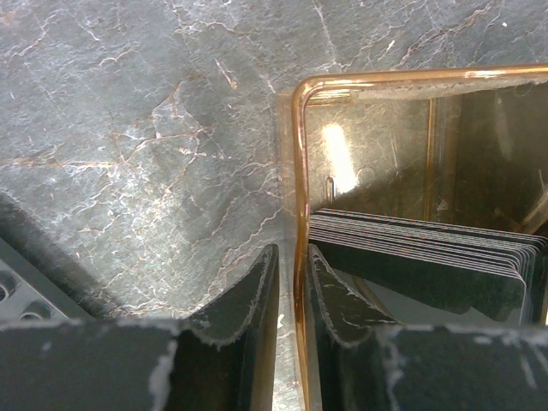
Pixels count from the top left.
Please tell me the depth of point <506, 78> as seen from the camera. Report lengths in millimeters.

approximately 99 millimeters

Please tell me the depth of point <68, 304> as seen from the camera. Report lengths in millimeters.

approximately 149 millimeters

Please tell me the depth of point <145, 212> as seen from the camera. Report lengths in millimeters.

approximately 155 millimeters

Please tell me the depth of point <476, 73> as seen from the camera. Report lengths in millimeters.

approximately 102 millimeters

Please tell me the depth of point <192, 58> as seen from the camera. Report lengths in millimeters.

approximately 139 millimeters

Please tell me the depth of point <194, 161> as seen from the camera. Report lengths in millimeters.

approximately 151 millimeters

